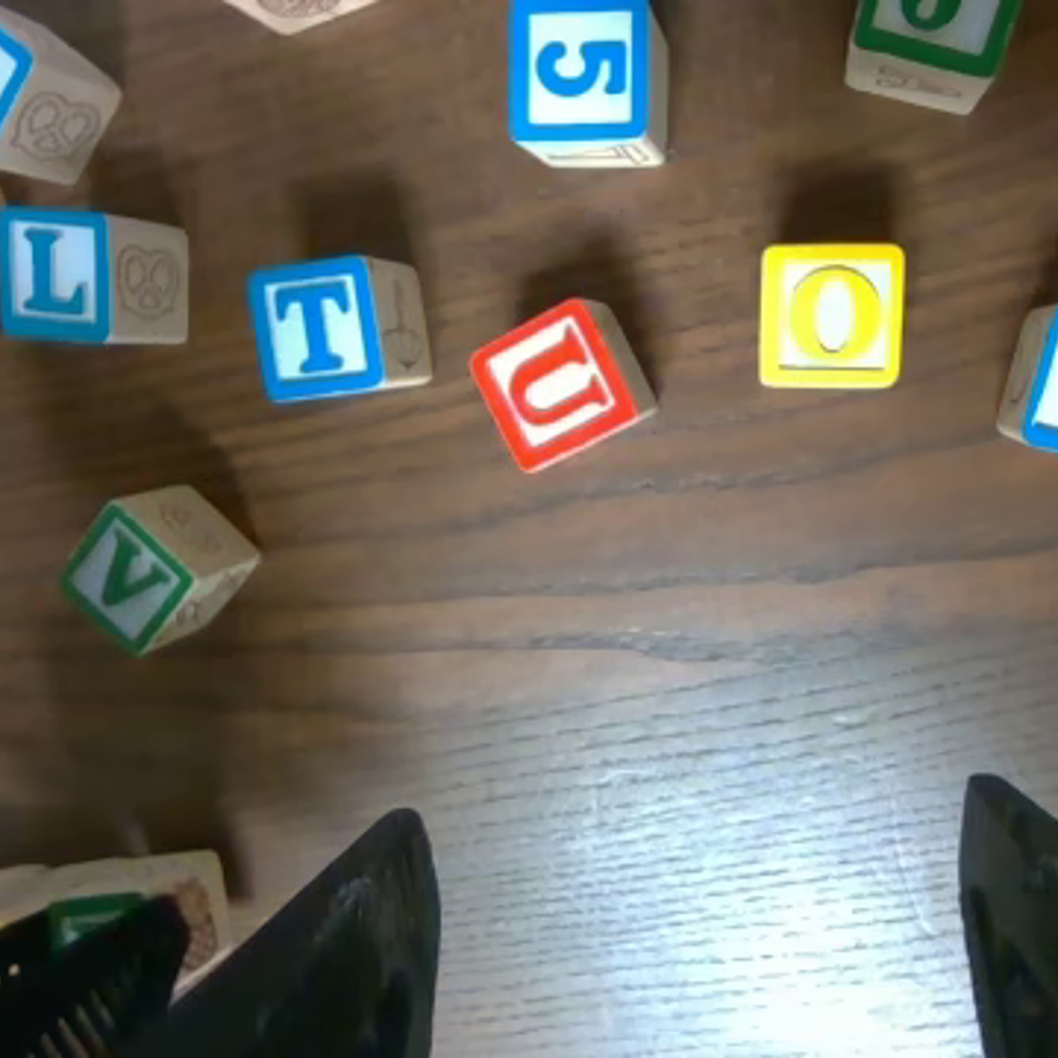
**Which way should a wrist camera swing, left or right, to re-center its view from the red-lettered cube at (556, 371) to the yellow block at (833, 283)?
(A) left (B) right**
B

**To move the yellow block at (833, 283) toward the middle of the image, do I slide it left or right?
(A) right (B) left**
B

